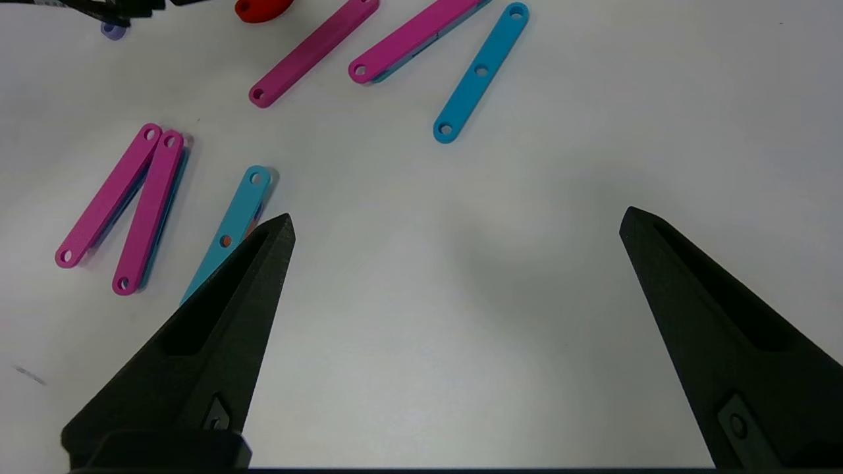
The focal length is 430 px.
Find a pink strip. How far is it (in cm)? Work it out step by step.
Location: (92, 222)
Opposite edges: (61, 267), (158, 127)
Apparent size = √((158 − 61)² + (267 − 127)²) = 170 px
Real size ≈ 12.8 cm
Distance from the camera = focal length × real size ÷ apparent size = 430 × 12.8 ÷ 170 = 32.4 cm
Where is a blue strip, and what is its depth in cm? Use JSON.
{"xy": [463, 101], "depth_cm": 30.1}
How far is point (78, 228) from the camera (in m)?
0.33
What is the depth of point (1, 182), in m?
0.36
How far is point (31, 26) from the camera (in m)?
0.39
